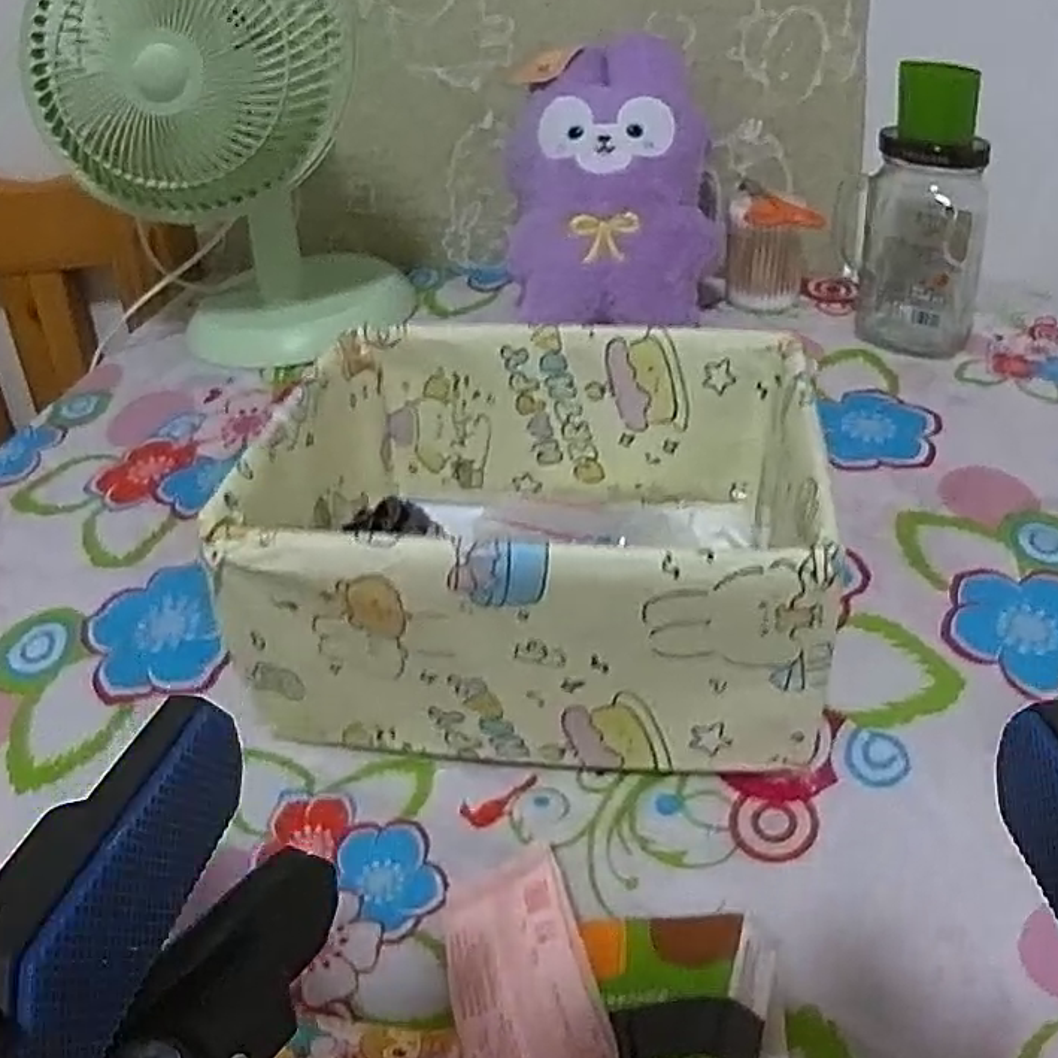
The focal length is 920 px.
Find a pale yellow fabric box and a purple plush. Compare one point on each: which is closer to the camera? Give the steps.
Pale yellow fabric box: pixel (534, 645), depth ≈ 26.8 cm
Purple plush: pixel (608, 184), depth ≈ 57.7 cm
Compare the depths: 26.8 < 57.7
Closer: pale yellow fabric box
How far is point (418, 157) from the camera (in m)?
0.698
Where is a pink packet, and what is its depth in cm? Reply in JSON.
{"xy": [527, 988], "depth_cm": 21.0}
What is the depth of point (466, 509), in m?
0.419
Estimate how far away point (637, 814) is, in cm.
29.1
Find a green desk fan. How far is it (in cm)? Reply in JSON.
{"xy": [191, 79], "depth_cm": 44.8}
